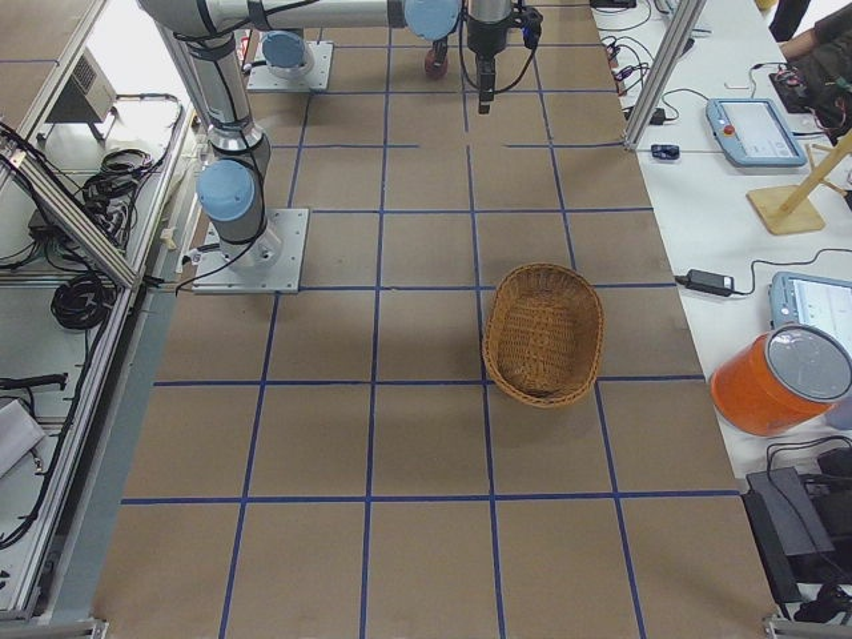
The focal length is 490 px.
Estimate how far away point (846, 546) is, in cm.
89.4
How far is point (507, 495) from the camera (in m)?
0.95
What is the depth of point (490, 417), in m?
1.02
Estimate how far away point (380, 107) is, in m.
1.51
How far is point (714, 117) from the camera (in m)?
1.54
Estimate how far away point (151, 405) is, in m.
1.04
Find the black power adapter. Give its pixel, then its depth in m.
(699, 281), 1.254 m
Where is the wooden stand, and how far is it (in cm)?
(790, 209), 136.3 cm
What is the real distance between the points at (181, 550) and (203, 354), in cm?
39.6
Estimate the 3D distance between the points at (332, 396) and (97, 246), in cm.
131.3
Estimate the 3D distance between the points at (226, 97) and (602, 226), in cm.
92.1
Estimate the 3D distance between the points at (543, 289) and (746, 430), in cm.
52.7
